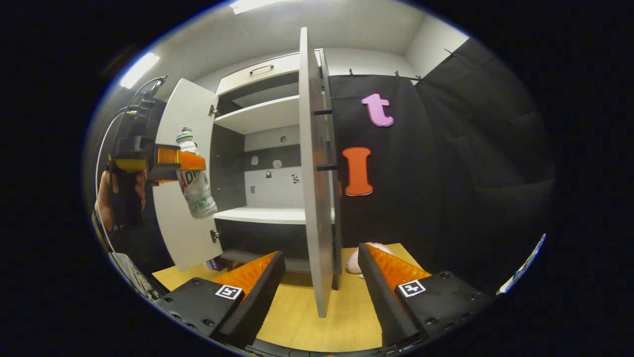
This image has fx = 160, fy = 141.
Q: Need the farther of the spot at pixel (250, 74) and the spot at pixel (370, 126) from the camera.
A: spot at pixel (370, 126)
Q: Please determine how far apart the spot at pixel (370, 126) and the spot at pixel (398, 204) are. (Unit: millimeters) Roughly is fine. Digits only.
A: 573
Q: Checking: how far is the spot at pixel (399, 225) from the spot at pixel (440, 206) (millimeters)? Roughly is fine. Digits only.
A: 318
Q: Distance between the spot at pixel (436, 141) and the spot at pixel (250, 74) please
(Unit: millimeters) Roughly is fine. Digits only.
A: 1156
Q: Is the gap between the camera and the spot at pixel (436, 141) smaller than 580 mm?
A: No
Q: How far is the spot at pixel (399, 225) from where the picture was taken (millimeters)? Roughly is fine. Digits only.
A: 884
